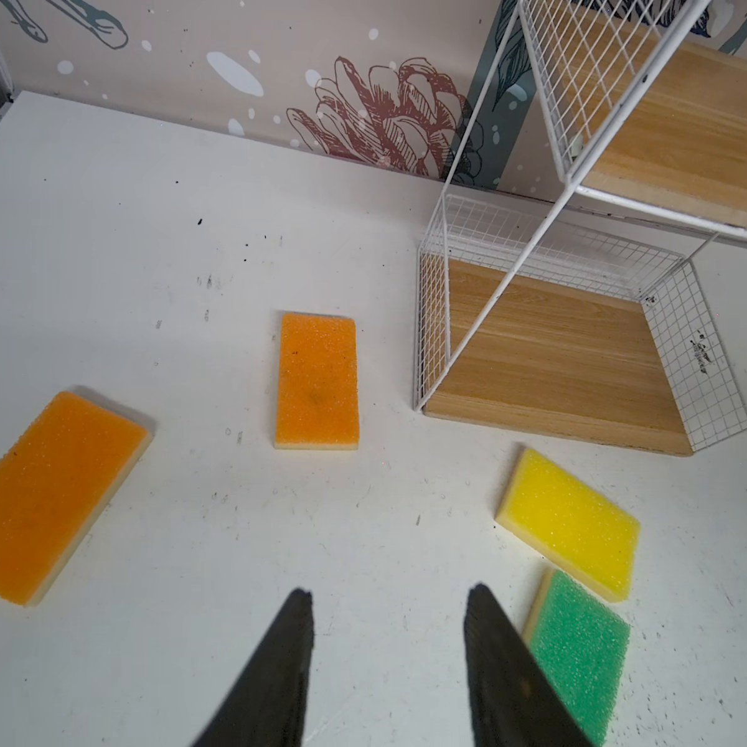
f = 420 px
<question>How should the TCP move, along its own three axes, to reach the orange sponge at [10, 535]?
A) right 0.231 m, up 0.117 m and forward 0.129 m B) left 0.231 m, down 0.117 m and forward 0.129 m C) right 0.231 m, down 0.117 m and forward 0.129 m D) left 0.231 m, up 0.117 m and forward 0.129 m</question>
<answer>B</answer>
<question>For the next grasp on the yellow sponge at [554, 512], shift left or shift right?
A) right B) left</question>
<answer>A</answer>
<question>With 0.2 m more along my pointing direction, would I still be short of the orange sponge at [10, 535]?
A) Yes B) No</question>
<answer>B</answer>
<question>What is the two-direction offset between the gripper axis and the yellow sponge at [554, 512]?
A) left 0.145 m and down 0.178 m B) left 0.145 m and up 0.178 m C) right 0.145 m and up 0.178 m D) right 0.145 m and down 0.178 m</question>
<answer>D</answer>
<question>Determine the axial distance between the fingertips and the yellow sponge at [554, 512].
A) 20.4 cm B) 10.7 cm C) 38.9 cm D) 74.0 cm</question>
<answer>A</answer>
